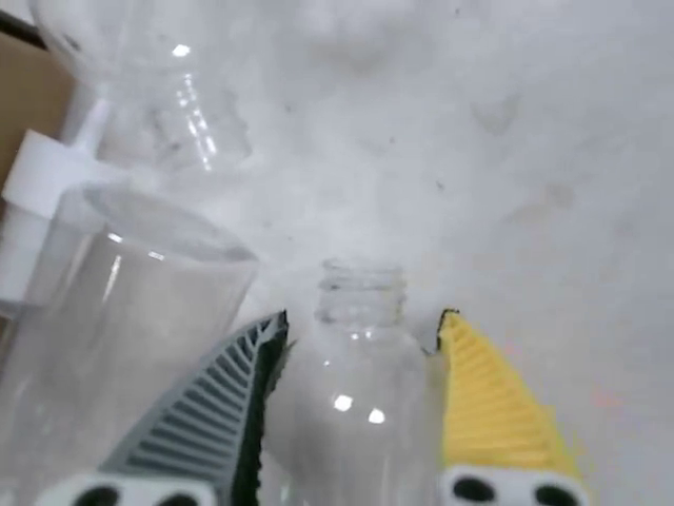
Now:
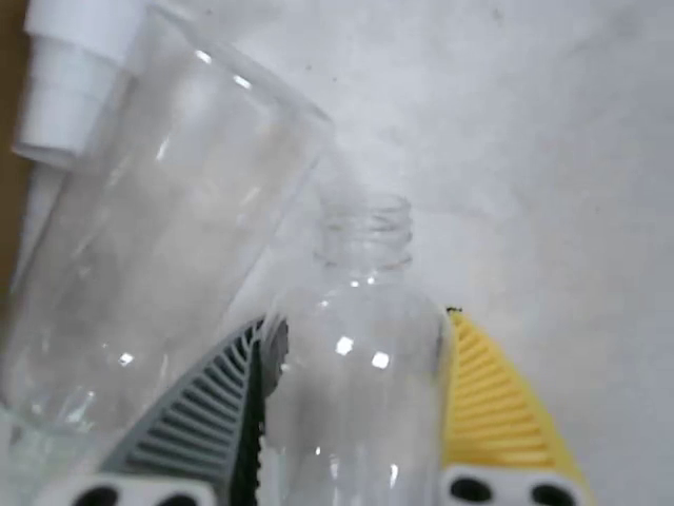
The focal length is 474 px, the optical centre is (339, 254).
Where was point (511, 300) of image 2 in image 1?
hidden
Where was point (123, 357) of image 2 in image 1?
hidden
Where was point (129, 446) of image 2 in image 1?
on the gripper
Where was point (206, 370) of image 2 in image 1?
on the gripper
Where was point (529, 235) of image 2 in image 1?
hidden
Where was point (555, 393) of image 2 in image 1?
out of view
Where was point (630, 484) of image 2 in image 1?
out of view
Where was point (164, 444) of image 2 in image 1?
on the gripper
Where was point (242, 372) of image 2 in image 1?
on the gripper
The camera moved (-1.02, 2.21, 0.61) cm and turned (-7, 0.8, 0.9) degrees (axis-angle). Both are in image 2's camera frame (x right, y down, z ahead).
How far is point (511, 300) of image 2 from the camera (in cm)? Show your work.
Same point in image 1: hidden, so can't triangulate
Depth by eye ≈ 12.8 cm
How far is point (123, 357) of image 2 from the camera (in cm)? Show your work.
Same point in image 1: hidden, so can't triangulate
Depth by eye ≈ 14.6 cm
